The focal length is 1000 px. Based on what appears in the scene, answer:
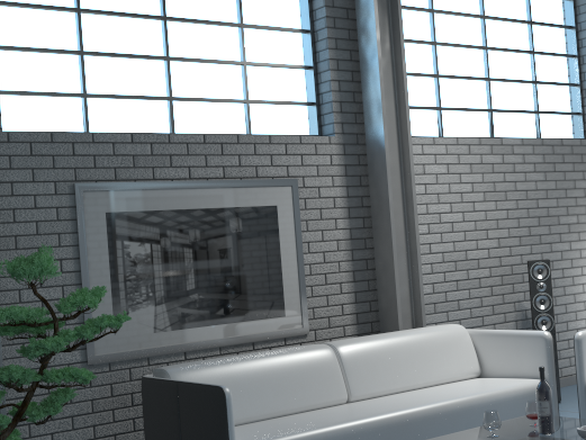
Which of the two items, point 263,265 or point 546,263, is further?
point 546,263

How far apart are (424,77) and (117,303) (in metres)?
3.04

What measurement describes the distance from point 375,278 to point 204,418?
239cm

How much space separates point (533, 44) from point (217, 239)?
3.54 metres

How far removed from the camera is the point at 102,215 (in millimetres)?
5765

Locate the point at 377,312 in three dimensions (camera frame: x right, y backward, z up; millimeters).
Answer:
(580, -6825, -634)

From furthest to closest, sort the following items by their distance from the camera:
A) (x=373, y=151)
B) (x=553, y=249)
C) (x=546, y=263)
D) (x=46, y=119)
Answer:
(x=553, y=249)
(x=546, y=263)
(x=373, y=151)
(x=46, y=119)

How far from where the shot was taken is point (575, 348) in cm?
560

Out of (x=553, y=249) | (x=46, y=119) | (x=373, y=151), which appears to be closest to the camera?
(x=46, y=119)

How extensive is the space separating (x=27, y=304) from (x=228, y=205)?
53.5 inches

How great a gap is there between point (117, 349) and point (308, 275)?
139cm

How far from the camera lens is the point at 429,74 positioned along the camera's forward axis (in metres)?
7.48

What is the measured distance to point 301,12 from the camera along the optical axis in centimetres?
689

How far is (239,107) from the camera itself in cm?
656

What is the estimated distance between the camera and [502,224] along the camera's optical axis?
7.56m

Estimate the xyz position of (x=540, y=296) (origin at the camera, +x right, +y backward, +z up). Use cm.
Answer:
(180, -711, -56)

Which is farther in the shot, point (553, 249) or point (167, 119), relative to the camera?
point (553, 249)

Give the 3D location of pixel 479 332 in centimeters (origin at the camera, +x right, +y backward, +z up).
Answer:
(118, -624, -71)

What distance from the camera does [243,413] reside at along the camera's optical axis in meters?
5.25

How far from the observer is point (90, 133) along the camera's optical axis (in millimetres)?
5940

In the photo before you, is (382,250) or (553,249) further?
(553,249)

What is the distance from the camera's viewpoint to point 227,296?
617cm

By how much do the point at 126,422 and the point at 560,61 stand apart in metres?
4.83
